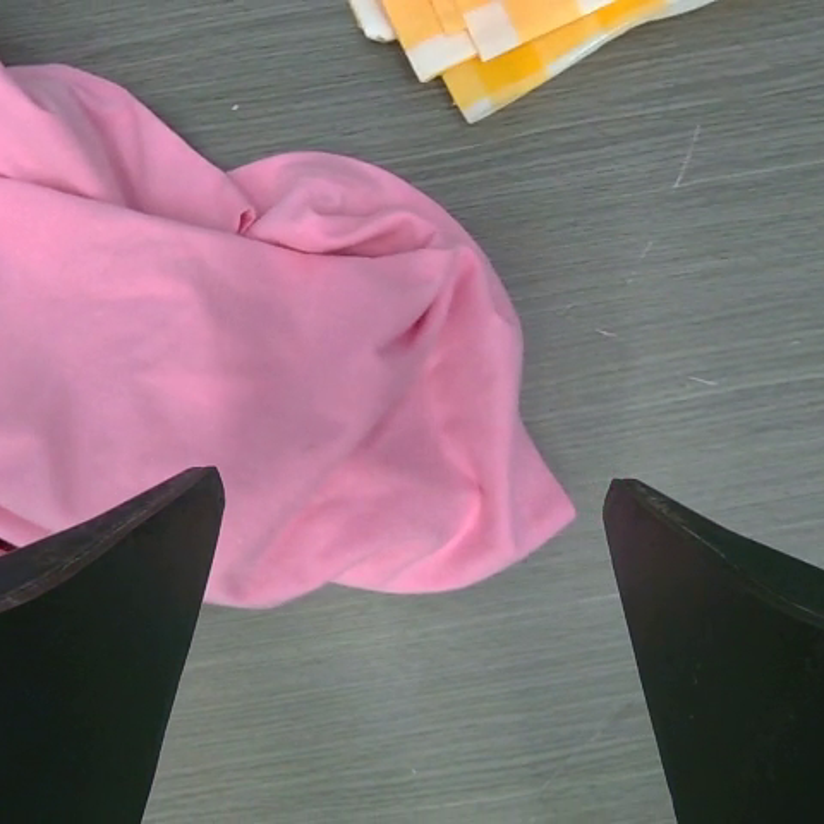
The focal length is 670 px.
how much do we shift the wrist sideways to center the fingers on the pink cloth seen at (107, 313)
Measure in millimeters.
Roughly 114 mm left for the pink cloth seen at (107, 313).
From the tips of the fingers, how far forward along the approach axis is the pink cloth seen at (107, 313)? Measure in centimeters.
10.4 cm more.
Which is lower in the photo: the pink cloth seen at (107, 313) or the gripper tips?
The gripper tips are lower in the photo.
